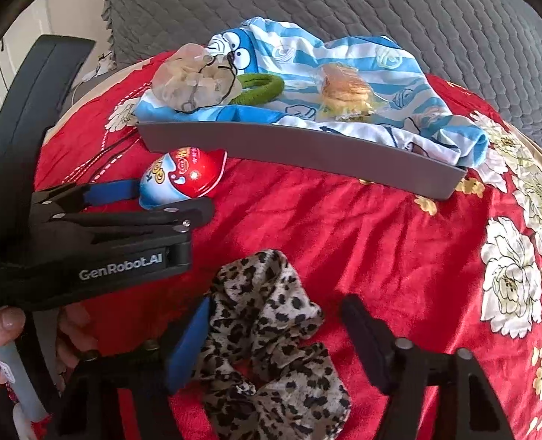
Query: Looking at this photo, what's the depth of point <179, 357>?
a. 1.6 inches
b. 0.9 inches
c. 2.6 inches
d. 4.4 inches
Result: c.
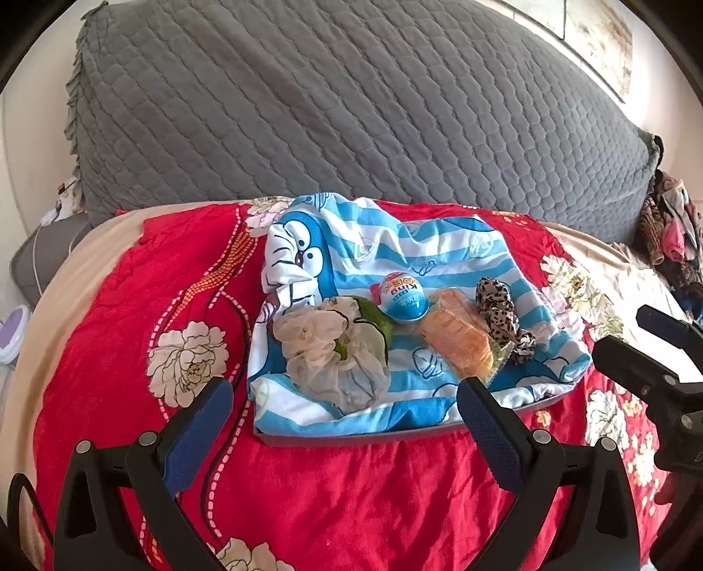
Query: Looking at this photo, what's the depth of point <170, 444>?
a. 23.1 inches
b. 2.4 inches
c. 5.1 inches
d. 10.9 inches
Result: b.
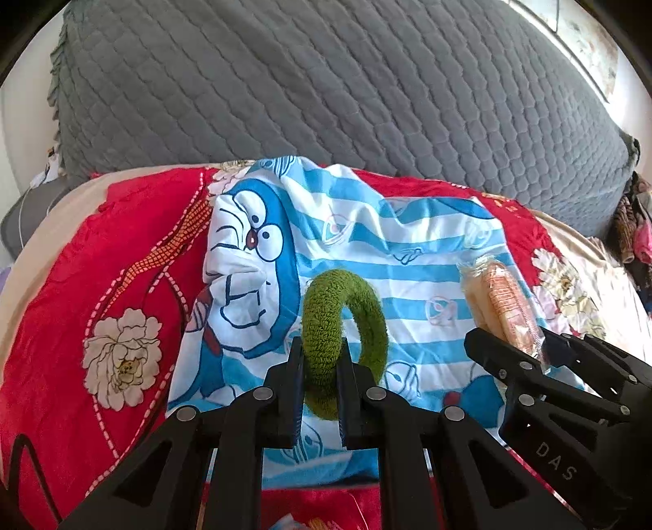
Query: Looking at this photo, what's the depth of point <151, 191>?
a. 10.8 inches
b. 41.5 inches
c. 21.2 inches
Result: a.
